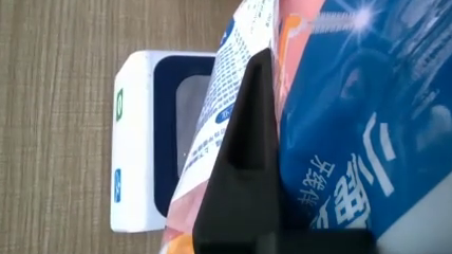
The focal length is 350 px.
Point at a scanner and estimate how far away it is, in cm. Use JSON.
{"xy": [149, 148], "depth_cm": 17.1}
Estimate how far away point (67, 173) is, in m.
0.20
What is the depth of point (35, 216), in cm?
18.7
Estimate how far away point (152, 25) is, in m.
0.25
